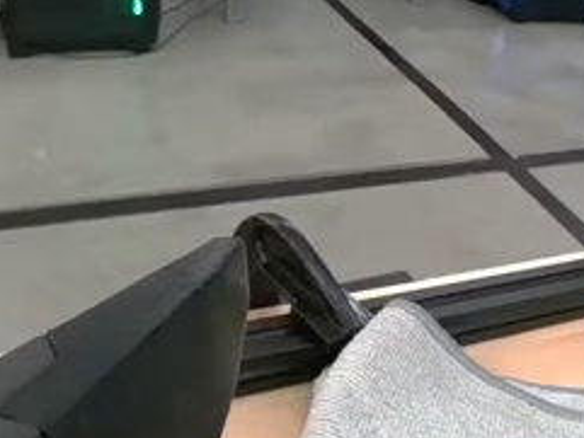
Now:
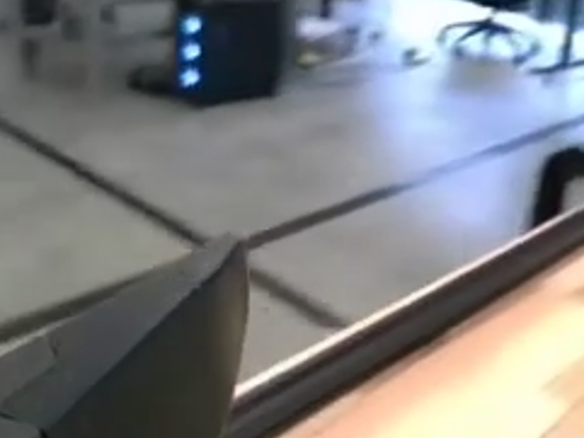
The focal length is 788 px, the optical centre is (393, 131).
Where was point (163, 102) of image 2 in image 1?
[481, 10]
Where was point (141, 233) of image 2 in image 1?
[440, 127]
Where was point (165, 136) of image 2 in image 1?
[477, 43]
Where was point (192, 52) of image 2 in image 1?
out of view
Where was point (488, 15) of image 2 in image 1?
out of view
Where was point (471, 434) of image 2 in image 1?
out of view
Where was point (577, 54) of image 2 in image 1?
out of view
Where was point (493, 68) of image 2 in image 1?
out of view
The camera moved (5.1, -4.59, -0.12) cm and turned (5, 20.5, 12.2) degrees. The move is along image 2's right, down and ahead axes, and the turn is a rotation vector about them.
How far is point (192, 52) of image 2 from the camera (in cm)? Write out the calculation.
Match in image 1: out of view, so can't triangulate
Estimated depth ≈ 326.8 cm
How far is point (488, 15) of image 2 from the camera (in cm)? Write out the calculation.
Match in image 1: out of view, so can't triangulate
Estimated depth ≈ 494.7 cm
